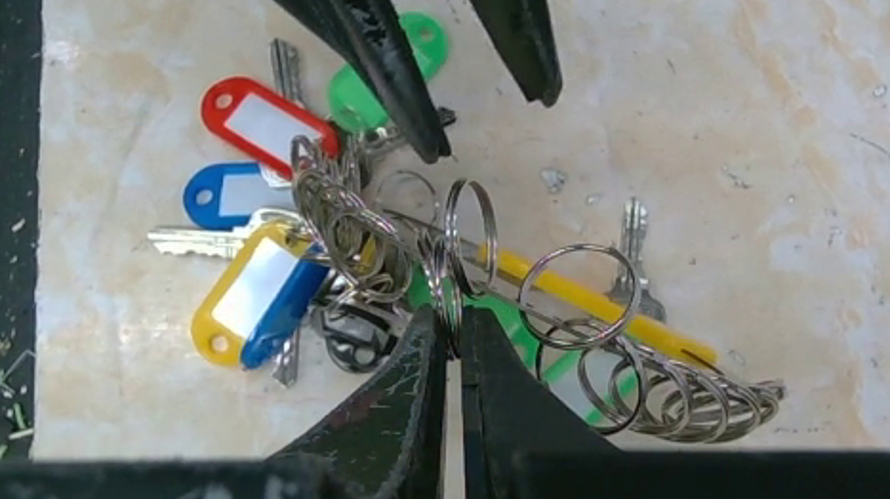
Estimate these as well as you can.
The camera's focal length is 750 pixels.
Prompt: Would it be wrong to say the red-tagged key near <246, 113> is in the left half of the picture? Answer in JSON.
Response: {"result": "no"}

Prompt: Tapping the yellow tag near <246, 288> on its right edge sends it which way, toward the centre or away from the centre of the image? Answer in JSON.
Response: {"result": "away from the centre"}

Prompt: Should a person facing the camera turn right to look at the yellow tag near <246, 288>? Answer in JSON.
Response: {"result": "yes"}

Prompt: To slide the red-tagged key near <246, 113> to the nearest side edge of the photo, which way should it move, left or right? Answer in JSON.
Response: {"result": "left"}

